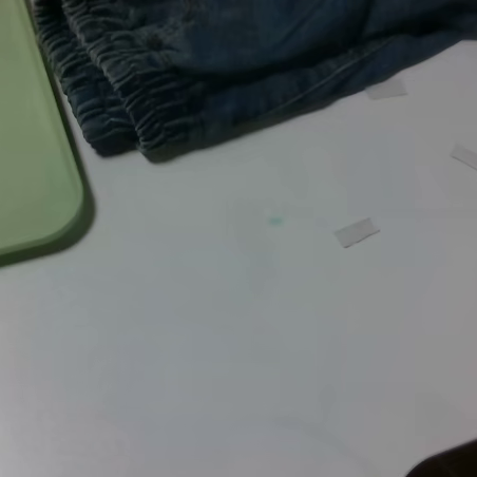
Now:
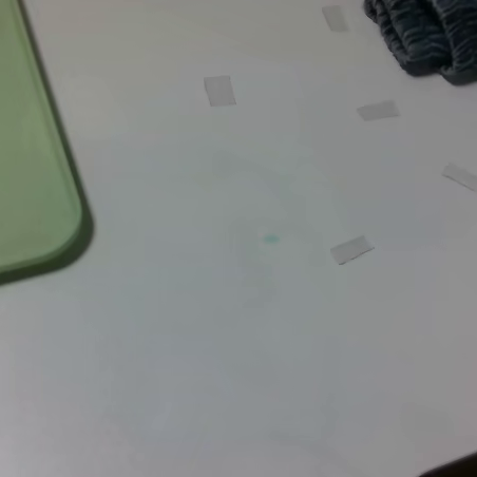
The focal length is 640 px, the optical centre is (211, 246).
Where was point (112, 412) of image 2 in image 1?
[113, 396]
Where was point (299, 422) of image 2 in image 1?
[302, 407]
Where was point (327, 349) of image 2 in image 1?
[331, 334]
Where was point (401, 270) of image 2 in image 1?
[407, 253]
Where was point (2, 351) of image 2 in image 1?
[2, 335]
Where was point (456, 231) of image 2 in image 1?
[463, 214]
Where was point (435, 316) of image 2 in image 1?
[440, 300]
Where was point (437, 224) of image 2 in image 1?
[444, 206]
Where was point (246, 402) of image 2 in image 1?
[249, 387]
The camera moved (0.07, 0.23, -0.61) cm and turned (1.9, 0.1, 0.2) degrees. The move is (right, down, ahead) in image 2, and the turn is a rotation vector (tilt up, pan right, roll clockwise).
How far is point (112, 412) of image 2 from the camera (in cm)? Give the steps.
Same point in image 1: (113, 396)
Lens distortion: small
With the camera's turn undone = (113, 396) rotated by (-1.9, -0.1, -0.2) degrees = (112, 419)
Shift in y = 419 - 412 = 7 px, too small to triangulate
Estimated depth ≈ 34.9 cm
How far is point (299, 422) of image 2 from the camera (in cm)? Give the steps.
Same point in image 1: (302, 407)
Lens distortion: small
With the camera's turn undone = (302, 407) rotated by (-1.9, -0.1, -0.2) degrees = (302, 429)
Shift in y = 429 - 422 = 7 px, too small to triangulate
Estimated depth ≈ 35.5 cm
